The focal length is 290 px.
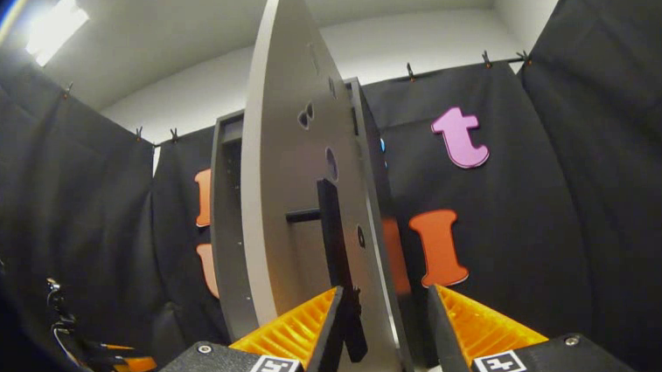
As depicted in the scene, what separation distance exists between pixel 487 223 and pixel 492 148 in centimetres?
33.4

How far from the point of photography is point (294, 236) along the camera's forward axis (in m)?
0.187

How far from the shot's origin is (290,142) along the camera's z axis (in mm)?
224

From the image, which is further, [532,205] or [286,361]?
[532,205]

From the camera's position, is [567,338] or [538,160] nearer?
[567,338]

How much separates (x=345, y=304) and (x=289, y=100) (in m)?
0.192

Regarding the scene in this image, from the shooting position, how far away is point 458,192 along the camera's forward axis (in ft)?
3.012

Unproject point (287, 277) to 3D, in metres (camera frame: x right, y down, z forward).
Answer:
(-0.028, 0.062, 0.160)

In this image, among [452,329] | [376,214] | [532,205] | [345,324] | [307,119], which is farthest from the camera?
[532,205]

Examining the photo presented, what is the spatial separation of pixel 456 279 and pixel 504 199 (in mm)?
358

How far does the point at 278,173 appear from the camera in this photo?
0.628ft

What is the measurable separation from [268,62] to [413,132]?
958 mm

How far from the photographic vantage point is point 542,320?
0.638 metres

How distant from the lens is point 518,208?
808 millimetres

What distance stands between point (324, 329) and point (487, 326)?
71 millimetres

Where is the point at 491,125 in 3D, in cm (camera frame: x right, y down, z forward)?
(63.2, -26.9, 95.9)

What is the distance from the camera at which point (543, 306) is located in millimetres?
654

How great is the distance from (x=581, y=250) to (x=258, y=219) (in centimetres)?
103.8

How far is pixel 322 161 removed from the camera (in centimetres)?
29.8

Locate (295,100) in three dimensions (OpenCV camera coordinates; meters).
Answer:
(-0.036, -0.090, 0.254)

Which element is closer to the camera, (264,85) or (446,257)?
(264,85)

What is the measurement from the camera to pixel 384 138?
3.627 ft

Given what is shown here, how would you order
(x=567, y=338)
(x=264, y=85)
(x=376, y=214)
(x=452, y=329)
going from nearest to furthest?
(x=567, y=338) < (x=452, y=329) < (x=264, y=85) < (x=376, y=214)
